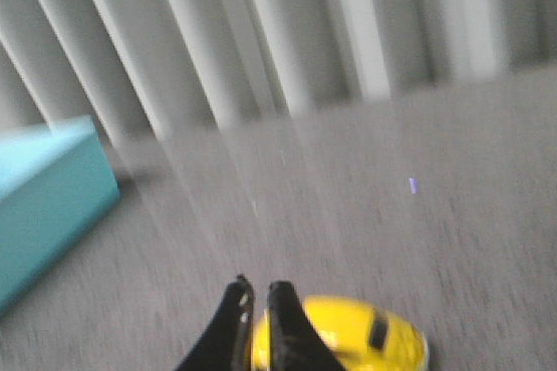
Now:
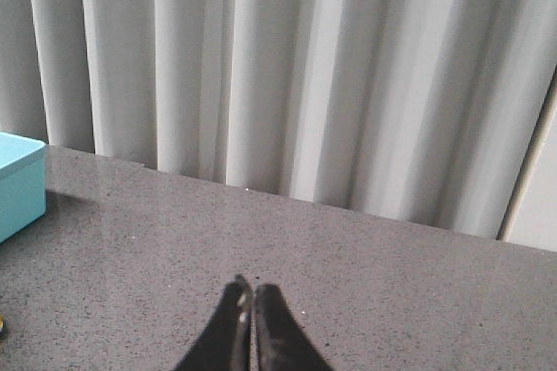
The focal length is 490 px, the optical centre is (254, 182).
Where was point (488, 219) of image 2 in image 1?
out of view
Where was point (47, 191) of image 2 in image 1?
[118, 173]
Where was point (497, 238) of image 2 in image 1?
out of view
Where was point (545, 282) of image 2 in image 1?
out of view
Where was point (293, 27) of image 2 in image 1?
out of view
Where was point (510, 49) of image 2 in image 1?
out of view
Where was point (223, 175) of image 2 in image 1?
[284, 100]
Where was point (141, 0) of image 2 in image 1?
out of view
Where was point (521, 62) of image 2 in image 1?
out of view
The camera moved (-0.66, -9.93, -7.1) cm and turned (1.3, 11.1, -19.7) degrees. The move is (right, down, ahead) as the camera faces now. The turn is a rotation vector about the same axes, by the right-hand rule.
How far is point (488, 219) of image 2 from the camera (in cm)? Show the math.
Same point in image 1: out of view, so can't triangulate
Depth by eye ≈ 70.3 cm
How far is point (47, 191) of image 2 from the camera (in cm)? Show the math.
Same point in image 1: (118, 173)
Lens distortion: small
With the camera's turn undone = (118, 173) rotated by (-1.3, -11.1, 19.7) degrees = (21, 118)
Shift in y = 118 − 191 = -73 px
Pixels from centre = 118 − 182 = -64 px
Depth = (focal length × move down − pixels from centre × move ahead) / shift = (490 × (-9.93) − (-64) × (-7.1)) / (-73) = (-4865.7 − 454.4) / (-73) = -5320.1 / (-73) = 72.9 cm
